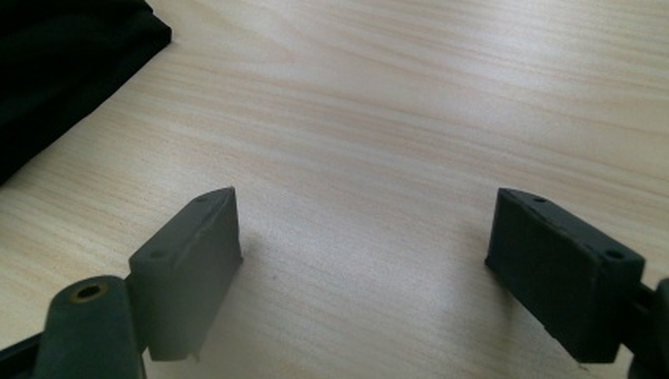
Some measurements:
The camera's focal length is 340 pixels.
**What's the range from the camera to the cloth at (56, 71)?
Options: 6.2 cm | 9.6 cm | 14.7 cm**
14.7 cm

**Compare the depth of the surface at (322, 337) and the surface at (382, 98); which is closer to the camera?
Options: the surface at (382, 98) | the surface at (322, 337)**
the surface at (322, 337)

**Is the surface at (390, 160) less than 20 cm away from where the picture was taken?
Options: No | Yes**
Yes

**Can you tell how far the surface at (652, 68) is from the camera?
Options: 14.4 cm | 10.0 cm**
14.4 cm

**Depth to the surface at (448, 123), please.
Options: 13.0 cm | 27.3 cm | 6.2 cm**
13.0 cm

